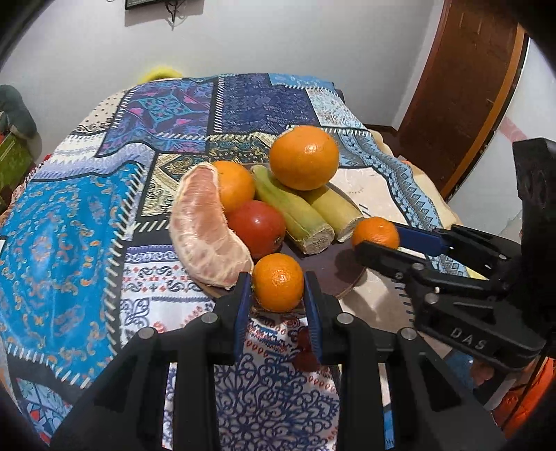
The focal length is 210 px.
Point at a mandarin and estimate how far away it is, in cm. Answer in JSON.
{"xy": [278, 282], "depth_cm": 10.4}
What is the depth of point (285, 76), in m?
0.448
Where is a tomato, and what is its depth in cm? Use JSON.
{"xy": [257, 227], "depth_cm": 15.9}
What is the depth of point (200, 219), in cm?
14.9
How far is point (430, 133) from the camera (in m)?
1.451
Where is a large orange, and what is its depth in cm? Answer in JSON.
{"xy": [303, 158], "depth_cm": 17.7}
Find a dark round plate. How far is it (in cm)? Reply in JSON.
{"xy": [342, 274], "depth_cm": 17.5}
